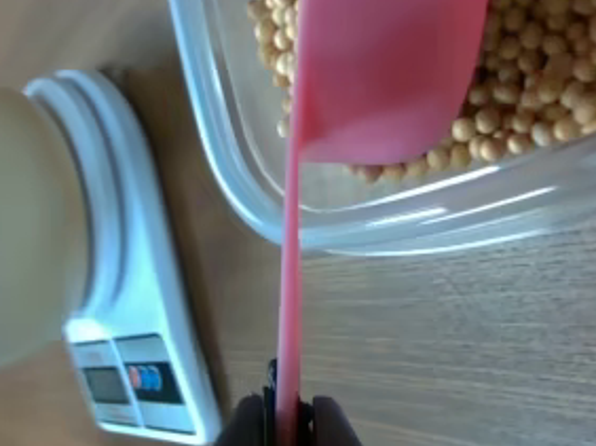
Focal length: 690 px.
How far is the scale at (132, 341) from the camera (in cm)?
38.5
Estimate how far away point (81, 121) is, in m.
0.354
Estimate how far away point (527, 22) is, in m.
0.157
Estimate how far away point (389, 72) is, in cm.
12.2
